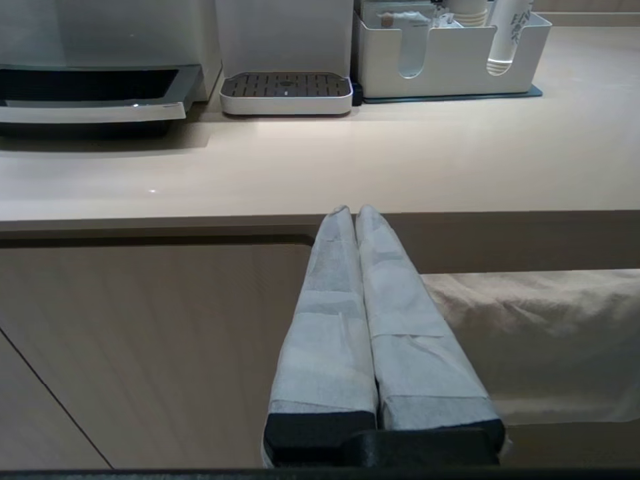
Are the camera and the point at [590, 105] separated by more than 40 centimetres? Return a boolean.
True
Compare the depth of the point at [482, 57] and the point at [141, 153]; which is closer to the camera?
The point at [141, 153]
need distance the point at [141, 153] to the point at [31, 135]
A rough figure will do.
15 centimetres
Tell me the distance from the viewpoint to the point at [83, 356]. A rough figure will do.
59 centimetres
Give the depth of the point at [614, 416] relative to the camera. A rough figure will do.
83 centimetres
